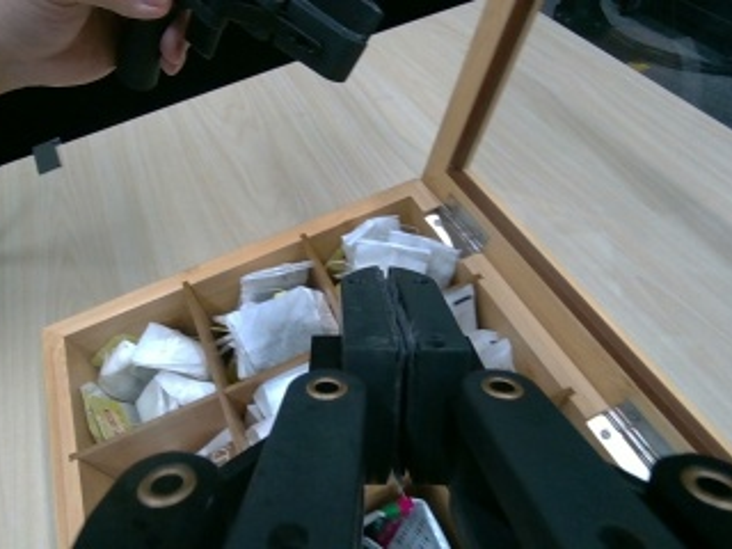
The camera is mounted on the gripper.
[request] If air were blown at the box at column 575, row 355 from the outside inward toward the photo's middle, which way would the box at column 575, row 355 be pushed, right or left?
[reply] Left.
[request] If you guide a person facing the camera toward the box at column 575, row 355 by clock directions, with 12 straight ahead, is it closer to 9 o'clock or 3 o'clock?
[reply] 9 o'clock.
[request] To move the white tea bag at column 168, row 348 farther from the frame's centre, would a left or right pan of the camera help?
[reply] Right.
